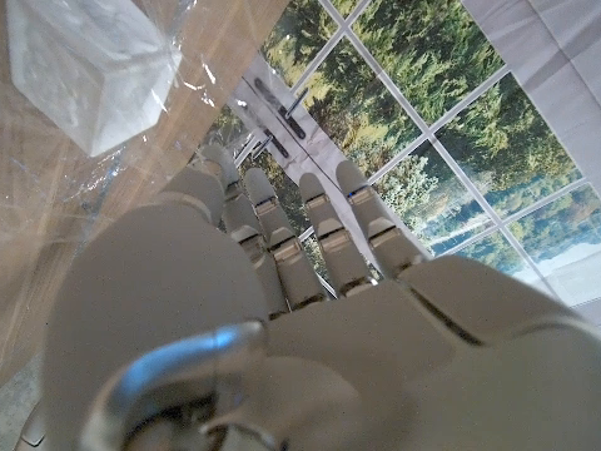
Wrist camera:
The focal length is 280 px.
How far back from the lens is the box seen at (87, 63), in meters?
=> about 0.117 meters
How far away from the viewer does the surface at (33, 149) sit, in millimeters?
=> about 179 millimeters
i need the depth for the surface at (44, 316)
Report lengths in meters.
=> about 0.475 meters
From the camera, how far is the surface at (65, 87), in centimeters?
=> about 12.7 centimeters
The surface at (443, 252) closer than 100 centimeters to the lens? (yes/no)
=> yes
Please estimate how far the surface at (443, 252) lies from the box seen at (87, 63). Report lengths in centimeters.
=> about 57.9 centimeters
